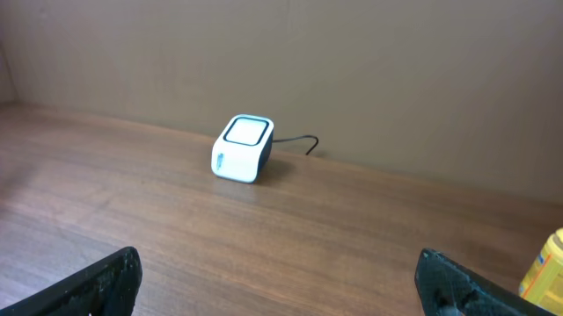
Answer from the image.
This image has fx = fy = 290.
The horizontal and vertical correction to target the yellow container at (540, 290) is 280 millimetres right and 186 millimetres down.
The approach depth from the fingertips to the yellow container is about 148 millimetres.
